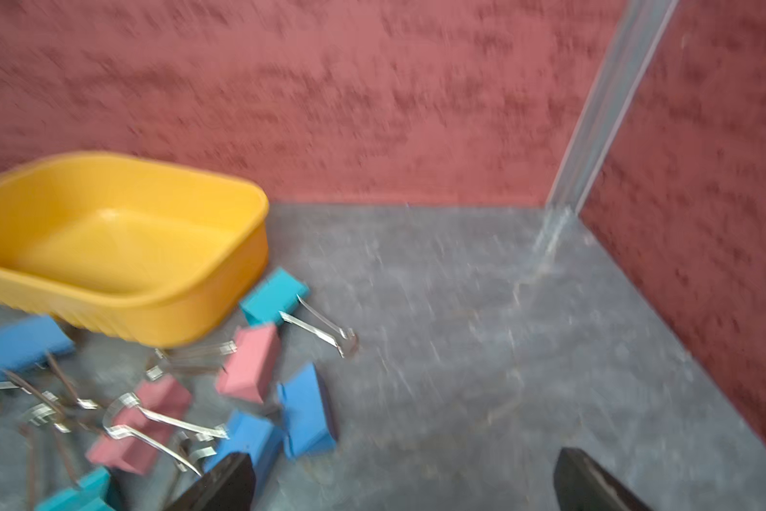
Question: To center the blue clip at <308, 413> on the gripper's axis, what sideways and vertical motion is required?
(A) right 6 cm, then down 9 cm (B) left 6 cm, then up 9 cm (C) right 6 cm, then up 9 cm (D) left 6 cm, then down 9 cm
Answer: D

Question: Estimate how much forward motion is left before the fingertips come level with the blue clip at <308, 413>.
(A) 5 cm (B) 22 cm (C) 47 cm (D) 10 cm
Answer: D

